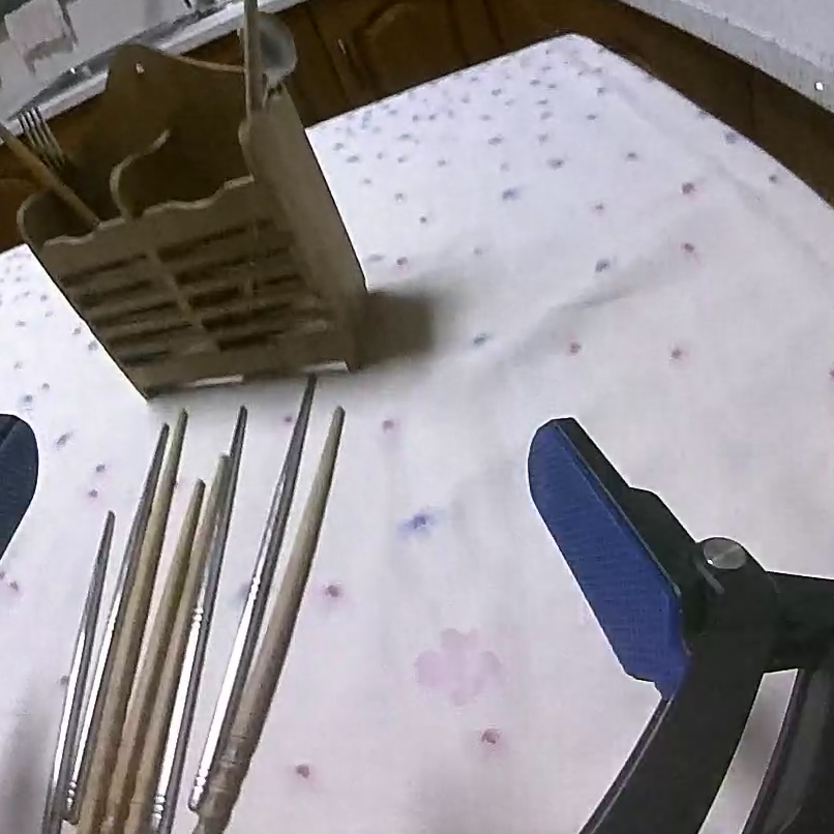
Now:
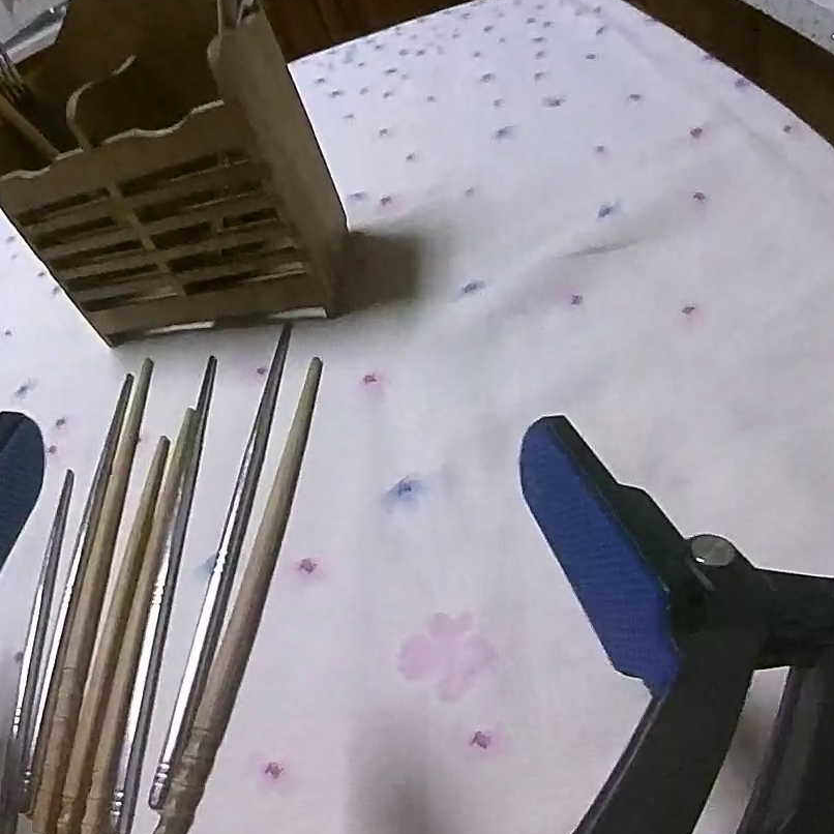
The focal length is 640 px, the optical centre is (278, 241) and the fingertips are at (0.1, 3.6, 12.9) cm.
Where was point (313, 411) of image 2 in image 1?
[337, 454]
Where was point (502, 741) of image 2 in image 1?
[508, 745]
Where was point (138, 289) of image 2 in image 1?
[173, 346]
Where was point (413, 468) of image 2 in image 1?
[427, 502]
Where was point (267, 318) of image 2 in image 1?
[293, 371]
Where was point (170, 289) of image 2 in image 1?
[203, 345]
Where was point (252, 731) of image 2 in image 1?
[283, 741]
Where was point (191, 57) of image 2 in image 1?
[221, 133]
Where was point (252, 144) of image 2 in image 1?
[279, 215]
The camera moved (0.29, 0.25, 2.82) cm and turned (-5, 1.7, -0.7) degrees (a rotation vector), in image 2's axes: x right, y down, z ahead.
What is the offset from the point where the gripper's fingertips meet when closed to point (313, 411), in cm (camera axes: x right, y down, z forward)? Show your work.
In image 1: (337, 454)
Lens distortion: too large to triangulate
Depth ≈ 25.7 cm
Right of the camera ≈ 1.5 cm
Down from the camera ≈ 7.0 cm
Offset = (right, down, depth) − fingertips = (1.5, 7.0, 25.7) − (0.1, 3.6, 12.9) = (1.4, 3.4, 12.8) cm
Between the fingers? no
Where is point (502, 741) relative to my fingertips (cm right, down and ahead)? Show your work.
In image 1: (508, 745)
Lens distortion: too large to triangulate
Depth ≈ 12.7 cm
Right of the camera ≈ 6.2 cm
Down from the camera ≈ 13.7 cm
Offset = (right, down, depth) − fingertips = (6.2, 13.7, 12.7) − (0.1, 3.6, 12.9) = (6.1, 10.1, -0.2) cm
Between the fingers? no
